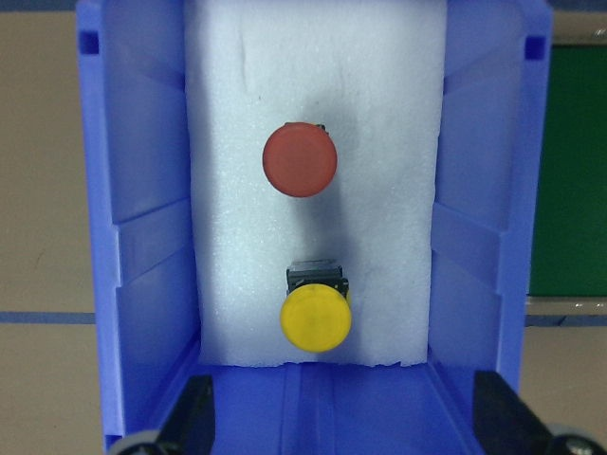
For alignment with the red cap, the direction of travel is left.
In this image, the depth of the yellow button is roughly 233 millimeters.
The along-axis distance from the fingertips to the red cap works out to 66 millimeters.
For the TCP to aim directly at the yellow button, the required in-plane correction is 8 millimeters to the left and 4 millimeters up.
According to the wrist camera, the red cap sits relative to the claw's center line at 87 millimeters up.
